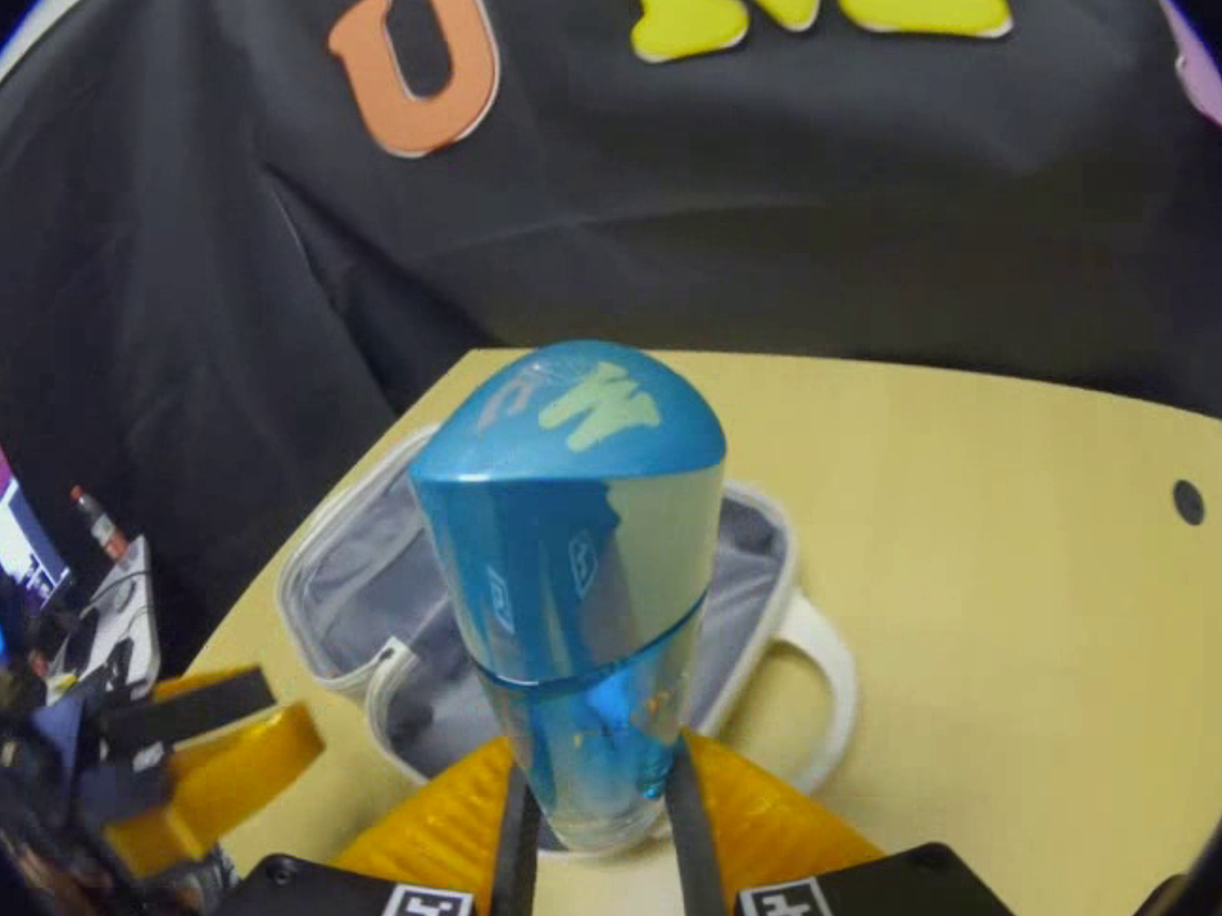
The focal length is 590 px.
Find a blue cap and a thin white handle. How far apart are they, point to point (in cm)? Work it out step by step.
Blue cap: at (569, 471), depth ≈ 6.1 cm
Thin white handle: at (803, 631), depth ≈ 35.6 cm
Offset across the image ≈ 18.3 cm
Depth offset = 35.6 - 6.1 = 29.5 cm
Total distance = √(offset across the image² + depth offset²) = √(18.3² + 29.5²) = 34.7 cm
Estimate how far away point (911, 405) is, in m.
0.540
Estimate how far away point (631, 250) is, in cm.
65.2
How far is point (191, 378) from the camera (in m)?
0.773
